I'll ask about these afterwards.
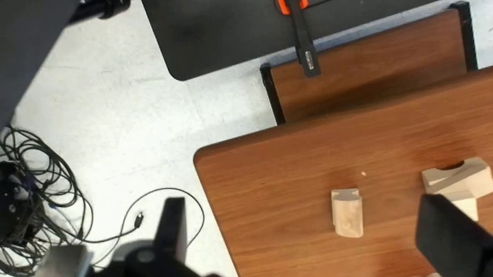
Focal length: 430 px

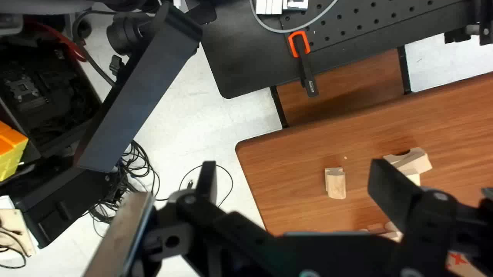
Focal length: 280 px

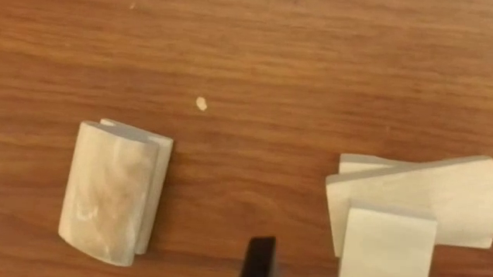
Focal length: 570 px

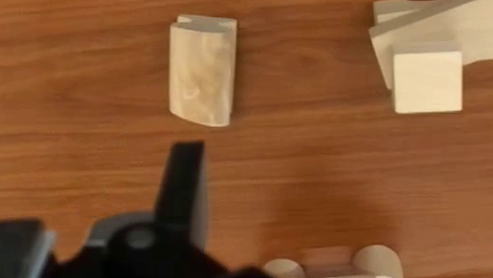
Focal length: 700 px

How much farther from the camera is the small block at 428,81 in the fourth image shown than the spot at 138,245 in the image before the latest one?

0.08 m

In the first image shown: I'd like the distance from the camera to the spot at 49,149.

1.48 m

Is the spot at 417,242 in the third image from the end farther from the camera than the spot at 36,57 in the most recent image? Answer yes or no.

No

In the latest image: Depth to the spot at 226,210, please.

0.43 m

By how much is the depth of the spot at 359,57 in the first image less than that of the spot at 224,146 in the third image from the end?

0.29 m

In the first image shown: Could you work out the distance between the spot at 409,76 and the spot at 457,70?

0.13 m

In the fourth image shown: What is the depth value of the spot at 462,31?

0.33 m

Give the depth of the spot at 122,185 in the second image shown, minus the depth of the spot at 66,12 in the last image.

1.20 m

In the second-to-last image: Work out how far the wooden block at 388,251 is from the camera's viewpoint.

0.21 m

